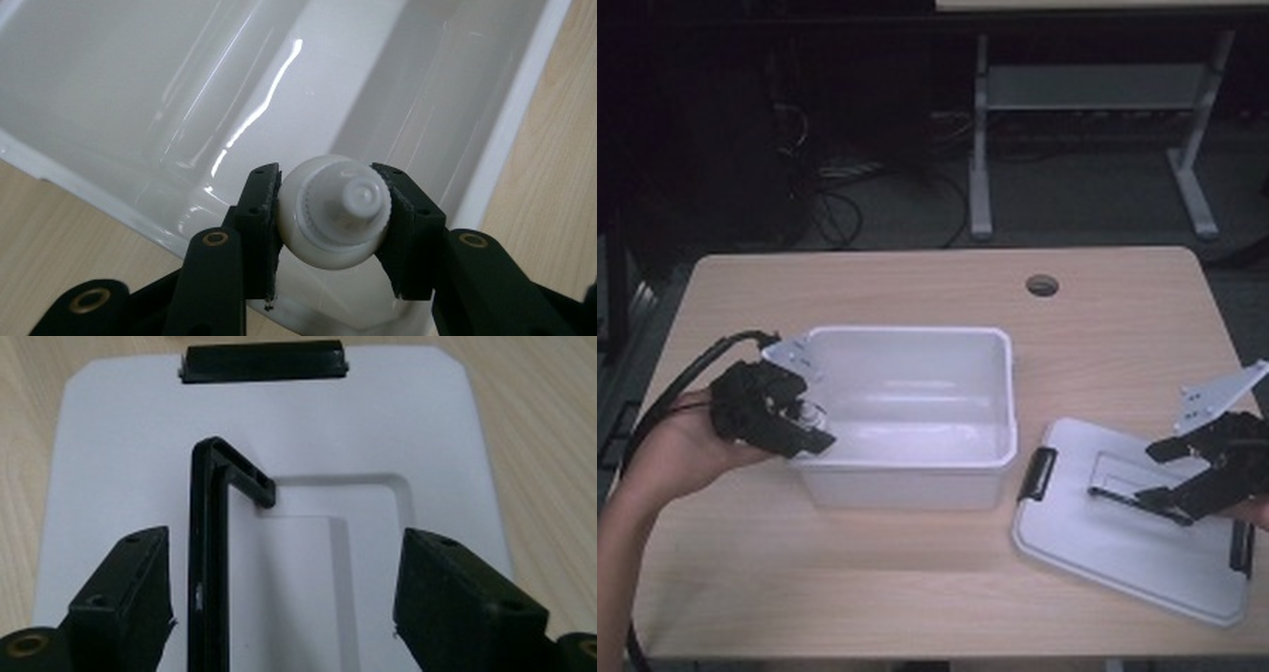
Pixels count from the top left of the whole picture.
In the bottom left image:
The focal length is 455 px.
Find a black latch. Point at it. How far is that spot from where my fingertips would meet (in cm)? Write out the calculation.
Where the fingertips would meet: at (274, 560), depth ≈ 11.2 cm
Black latch: at (264, 362), depth ≈ 19.1 cm
Forward = object depth − fingertip depth = 19.1 − 11.2 = 7.9 cm
Right of the fingertips ≈ 0.2 cm
Down from the fingertips ≈ -7.8 cm
Total distance = √(forward² + right² + down²) = √(7.9² + 0.2² + (-7.8)²) = 11.1 cm
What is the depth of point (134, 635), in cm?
7.9
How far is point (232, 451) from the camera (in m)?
0.12
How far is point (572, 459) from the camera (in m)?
0.21
